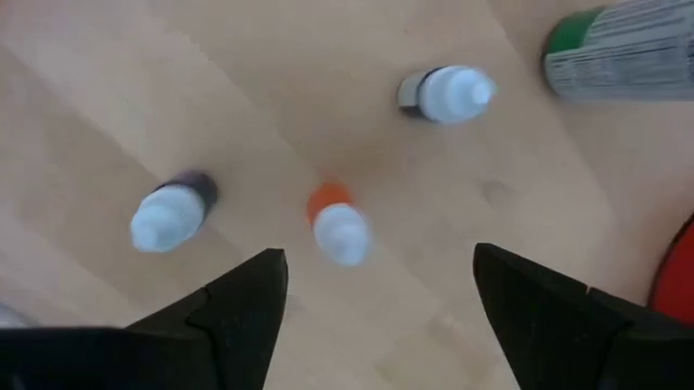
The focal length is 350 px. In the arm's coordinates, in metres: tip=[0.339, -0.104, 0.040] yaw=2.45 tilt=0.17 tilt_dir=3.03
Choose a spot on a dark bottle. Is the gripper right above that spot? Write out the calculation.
Dark bottle: at (445, 94)
Going straight down, the gripper lands at: (357, 210)
Gap right in the picture ~ 0.019 m
Gap up in the picture ~ 0.049 m
Picture right, in the arm's axes = (cos(yaw), sin(yaw)) = (cos(2.45), sin(2.45)) = (-0.770, 0.638)
Picture up, in the arm's axes = (-sin(yaw), cos(yaw)) = (-0.638, -0.770)
Move = gap right * picture right + gap up * picture up = 0.019 * (-0.770, 0.638) + 0.049 * (-0.638, -0.770) = (-0.046, -0.026) m
Goal = tip + move = (0.339, -0.104) + (-0.046, -0.026) = (0.293, -0.130) m
Distance to move = sqrt((-0.046)**2 + (-0.026)**2) = 0.053 m
Lined up (within 0.02 m)? 0.053 >= 0.02, so no
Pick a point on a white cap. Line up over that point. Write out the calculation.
White cap: at (338, 225)
Going straight down, the gripper lands at: (357, 210)
Gap right in the picture ~ -0.013 m
Gap up in the picture ~ 0.008 m (measured in the arm's xy plane; from this camera angle, the point appears below the landing spot)
Picture right, in the arm's axes = (cos(yaw), sin(yaw)) = (cos(2.45), sin(2.45)) = (-0.770, 0.638)
Picture up, in the arm's axes = (-sin(yaw), cos(yaw)) = (-0.638, -0.770)
Move = gap right * picture right + gap up * picture up = -0.013 * (-0.770, 0.638) + 0.008 * (-0.638, -0.770) = (0.005, -0.014) m
Goal = tip + move = (0.339, -0.104) + (0.005, -0.014) = (0.344, -0.118) m
Distance to move = sqrt(0.005**2 + (-0.014)**2) = 0.015 m
Lined up already (within 0.02 m)? 0.015 < 0.02, so yes
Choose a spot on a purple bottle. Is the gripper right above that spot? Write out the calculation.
Purple bottle: at (172, 211)
Going straight down, the gripper lands at: (357, 210)
Gap right in the picture ~ -0.065 m
Gap up in the picture ~ 0.014 m
Picture right, in the arm's axes = (cos(yaw), sin(yaw)) = (cos(2.45), sin(2.45)) = (-0.770, 0.638)
Picture up, in the arm's axes = (-sin(yaw), cos(yaw)) = (-0.638, -0.770)
Move = gap right * picture right + gap up * picture up = -0.065 * (-0.770, 0.638) + 0.014 * (-0.638, -0.770) = (0.041, -0.052) m
Goal = tip + move = (0.339, -0.104) + (0.041, -0.052) = (0.380, -0.156) m
Distance to move = sqrt(0.041**2 + (-0.052)**2) = 0.066 m
Lined up (within 0.02 m)? 0.066 >= 0.02, so no
